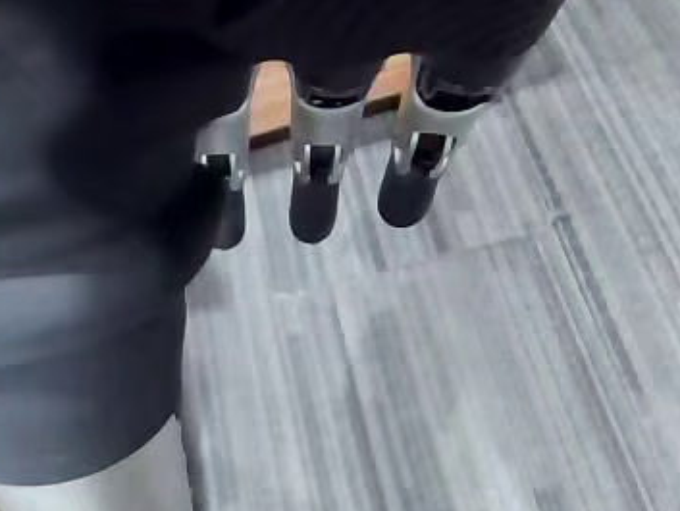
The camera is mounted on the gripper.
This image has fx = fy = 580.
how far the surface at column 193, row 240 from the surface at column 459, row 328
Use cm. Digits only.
68.1

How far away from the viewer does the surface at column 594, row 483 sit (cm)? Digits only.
62.6

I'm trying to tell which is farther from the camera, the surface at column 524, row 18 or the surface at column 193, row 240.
surface at column 524, row 18

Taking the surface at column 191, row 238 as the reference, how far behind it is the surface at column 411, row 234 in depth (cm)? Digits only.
72.7

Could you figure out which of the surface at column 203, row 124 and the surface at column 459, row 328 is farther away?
surface at column 459, row 328

